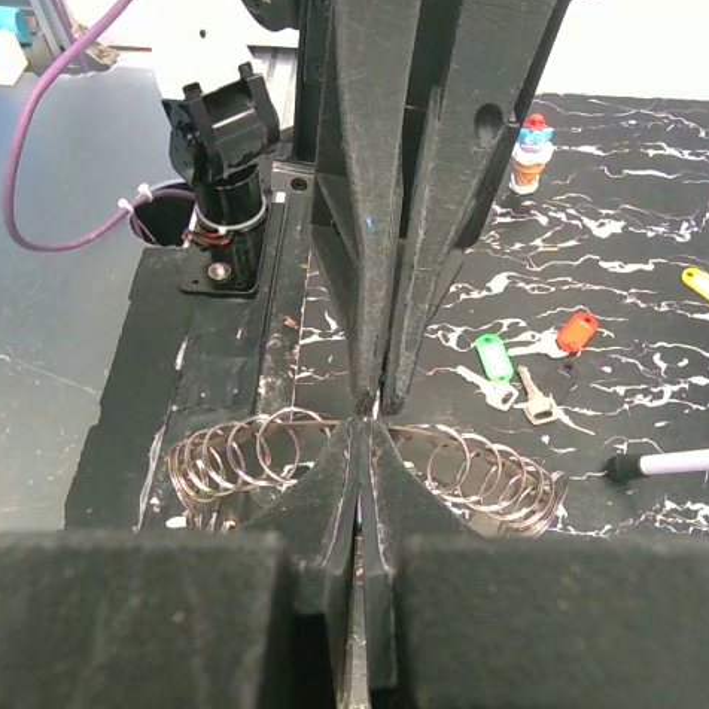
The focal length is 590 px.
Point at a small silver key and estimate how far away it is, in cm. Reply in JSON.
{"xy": [539, 407], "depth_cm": 46.1}
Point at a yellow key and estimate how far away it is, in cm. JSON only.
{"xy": [696, 277], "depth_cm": 54.3}
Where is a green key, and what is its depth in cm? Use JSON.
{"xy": [490, 344], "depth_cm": 49.2}
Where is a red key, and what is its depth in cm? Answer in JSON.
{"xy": [580, 329], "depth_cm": 50.3}
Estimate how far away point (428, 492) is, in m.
0.096
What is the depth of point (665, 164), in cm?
64.1
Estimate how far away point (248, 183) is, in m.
0.519
